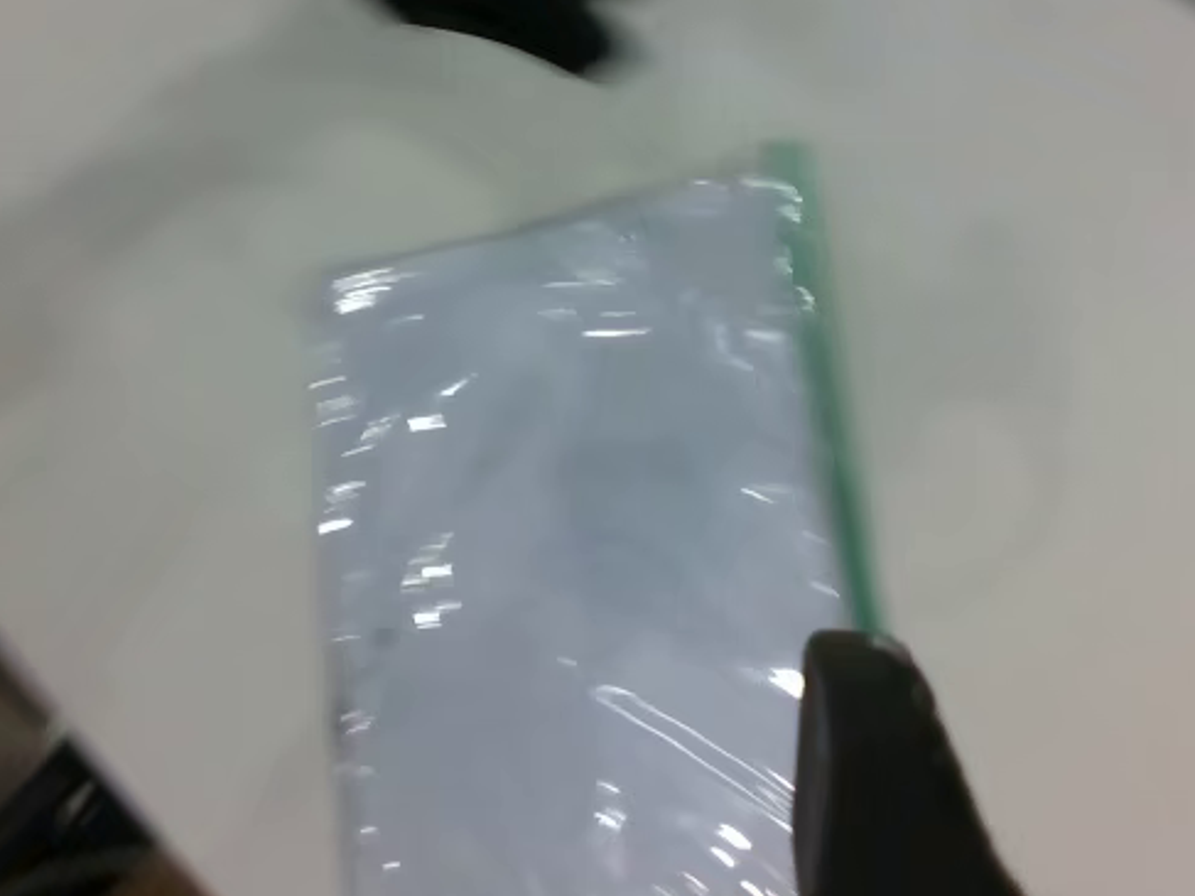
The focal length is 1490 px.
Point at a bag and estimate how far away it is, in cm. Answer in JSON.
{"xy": [565, 514], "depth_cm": 64.6}
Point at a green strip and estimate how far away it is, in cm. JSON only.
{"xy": [835, 435], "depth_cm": 63.5}
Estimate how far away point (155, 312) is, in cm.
72.2
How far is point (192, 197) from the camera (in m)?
0.740
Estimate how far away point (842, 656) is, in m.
0.119
